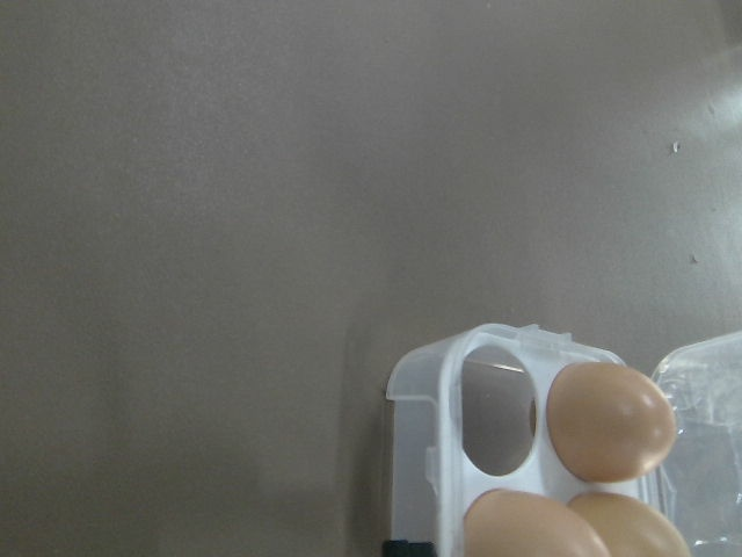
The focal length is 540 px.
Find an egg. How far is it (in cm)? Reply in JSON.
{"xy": [609, 417], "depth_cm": 18.5}
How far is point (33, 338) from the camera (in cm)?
13.2
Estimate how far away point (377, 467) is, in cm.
18.5
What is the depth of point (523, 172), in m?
0.281
